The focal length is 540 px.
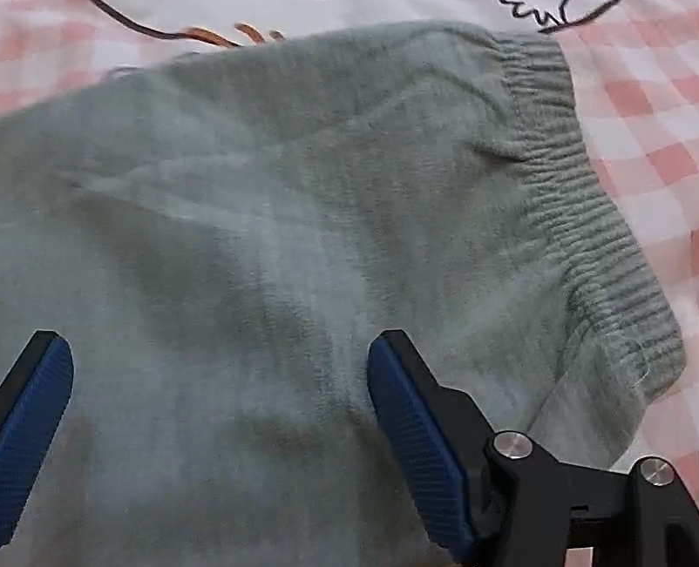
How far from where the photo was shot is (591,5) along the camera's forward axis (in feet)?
0.66

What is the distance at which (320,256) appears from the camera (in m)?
0.14

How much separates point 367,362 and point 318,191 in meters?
0.05

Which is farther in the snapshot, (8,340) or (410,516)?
(8,340)

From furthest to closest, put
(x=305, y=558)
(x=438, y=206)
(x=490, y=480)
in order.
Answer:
(x=438, y=206) → (x=305, y=558) → (x=490, y=480)

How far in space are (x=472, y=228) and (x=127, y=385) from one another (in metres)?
0.10

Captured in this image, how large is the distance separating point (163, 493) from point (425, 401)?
76 millimetres

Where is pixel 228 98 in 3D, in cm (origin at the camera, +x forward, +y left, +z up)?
(15.9, 3.7, 5.8)

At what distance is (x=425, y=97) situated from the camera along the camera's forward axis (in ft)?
0.50

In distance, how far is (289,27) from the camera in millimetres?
200

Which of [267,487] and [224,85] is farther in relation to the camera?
[224,85]

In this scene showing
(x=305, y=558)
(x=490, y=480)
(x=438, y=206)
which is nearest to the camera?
(x=490, y=480)

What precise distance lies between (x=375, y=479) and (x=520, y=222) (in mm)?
76

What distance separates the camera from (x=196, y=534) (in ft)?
0.41

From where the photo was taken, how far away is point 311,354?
135mm

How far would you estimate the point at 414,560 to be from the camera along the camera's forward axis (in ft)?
0.39

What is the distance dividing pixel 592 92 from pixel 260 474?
17.3 centimetres

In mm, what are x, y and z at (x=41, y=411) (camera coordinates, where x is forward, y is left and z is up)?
(90, 57, -27)

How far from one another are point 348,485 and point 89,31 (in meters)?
0.21

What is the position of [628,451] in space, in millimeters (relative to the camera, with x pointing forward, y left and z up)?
(136, -83, -50)

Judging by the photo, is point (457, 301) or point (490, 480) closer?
point (490, 480)

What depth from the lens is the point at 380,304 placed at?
13.8cm

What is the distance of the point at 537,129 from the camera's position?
0.15 metres
